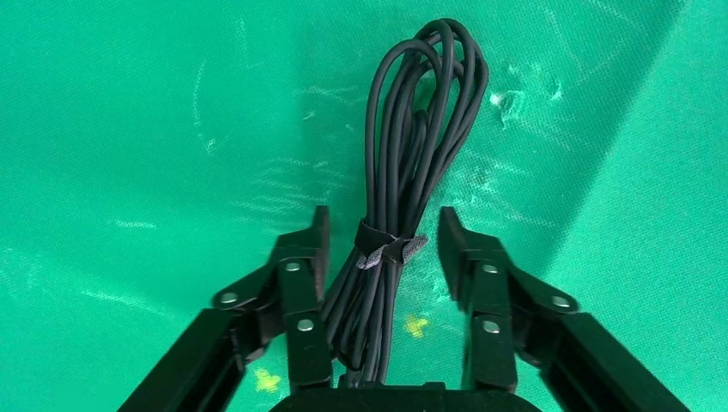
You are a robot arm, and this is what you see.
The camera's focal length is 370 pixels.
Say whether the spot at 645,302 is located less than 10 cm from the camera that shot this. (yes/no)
No

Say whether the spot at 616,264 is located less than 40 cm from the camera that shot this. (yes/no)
Yes

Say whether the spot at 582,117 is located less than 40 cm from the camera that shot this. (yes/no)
Yes

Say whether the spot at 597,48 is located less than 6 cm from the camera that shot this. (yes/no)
No

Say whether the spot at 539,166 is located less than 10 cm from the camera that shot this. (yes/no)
No

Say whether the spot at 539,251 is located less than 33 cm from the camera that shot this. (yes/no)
Yes

